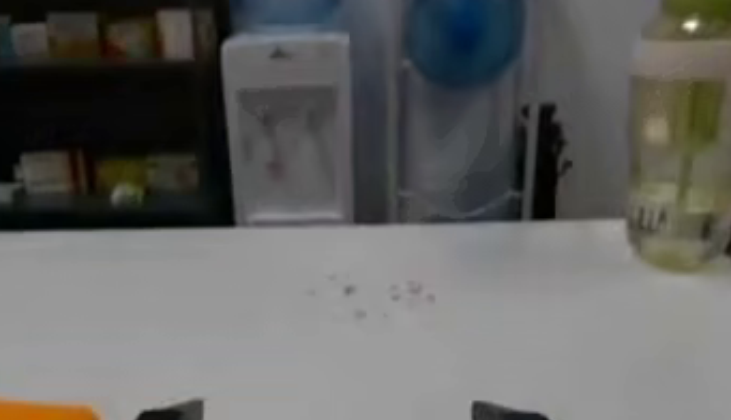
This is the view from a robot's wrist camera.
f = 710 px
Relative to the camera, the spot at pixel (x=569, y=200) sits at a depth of 2.08m.
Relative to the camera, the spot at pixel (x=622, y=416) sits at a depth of 0.43m.
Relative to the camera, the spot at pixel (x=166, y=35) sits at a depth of 1.72m.
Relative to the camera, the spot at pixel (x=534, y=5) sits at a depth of 1.60m.
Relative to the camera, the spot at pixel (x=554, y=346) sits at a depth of 0.51m.
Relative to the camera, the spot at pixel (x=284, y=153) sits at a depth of 1.70m.
